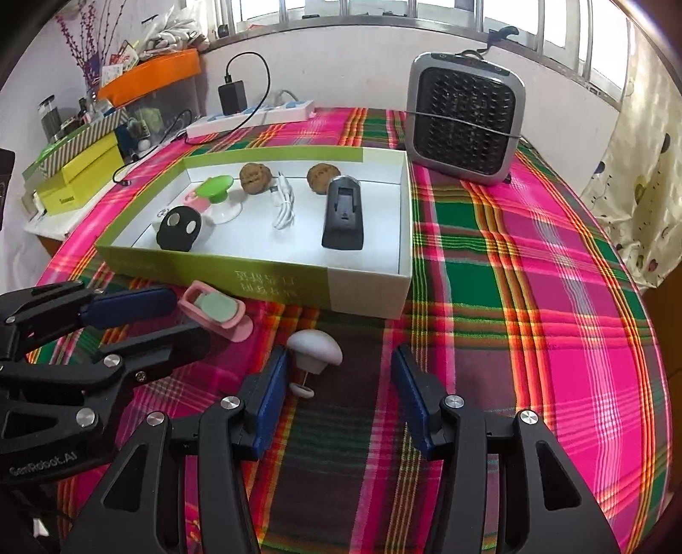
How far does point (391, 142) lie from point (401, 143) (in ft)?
0.056

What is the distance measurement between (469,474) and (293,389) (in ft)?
0.270

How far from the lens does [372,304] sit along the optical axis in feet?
0.425

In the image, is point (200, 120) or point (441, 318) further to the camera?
point (200, 120)

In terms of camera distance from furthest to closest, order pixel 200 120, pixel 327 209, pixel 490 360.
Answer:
pixel 200 120
pixel 327 209
pixel 490 360

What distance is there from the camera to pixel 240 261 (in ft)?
0.397

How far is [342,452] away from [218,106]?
29.98 inches

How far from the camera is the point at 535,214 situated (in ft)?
0.669

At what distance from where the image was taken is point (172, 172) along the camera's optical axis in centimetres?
22.1

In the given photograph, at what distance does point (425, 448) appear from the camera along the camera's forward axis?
6.6 centimetres

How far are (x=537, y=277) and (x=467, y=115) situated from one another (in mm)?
156

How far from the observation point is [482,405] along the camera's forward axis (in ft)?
0.349

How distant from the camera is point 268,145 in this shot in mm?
305

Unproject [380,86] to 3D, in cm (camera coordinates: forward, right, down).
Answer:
(42.8, 8.7, -41.6)

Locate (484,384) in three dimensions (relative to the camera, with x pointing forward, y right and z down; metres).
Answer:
(0.113, 0.075, 0.050)

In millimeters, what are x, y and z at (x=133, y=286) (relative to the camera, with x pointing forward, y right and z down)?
(161, -163, 0)

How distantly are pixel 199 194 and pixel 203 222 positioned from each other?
0.097 feet

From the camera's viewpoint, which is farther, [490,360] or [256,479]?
[490,360]

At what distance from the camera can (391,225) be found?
0.186 metres

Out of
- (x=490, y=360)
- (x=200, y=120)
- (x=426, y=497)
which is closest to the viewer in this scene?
(x=426, y=497)

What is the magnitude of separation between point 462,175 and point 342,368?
22.4 centimetres

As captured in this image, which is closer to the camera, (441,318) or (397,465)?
(397,465)

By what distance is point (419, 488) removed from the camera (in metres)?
0.085
